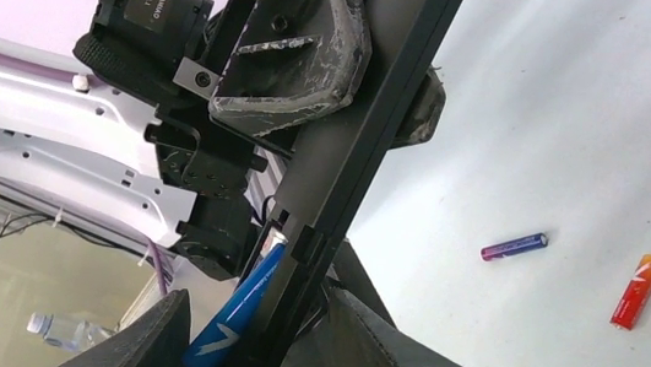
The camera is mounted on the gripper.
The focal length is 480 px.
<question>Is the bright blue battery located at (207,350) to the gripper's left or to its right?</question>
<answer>left</answer>
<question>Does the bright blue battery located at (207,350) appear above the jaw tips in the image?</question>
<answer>no</answer>
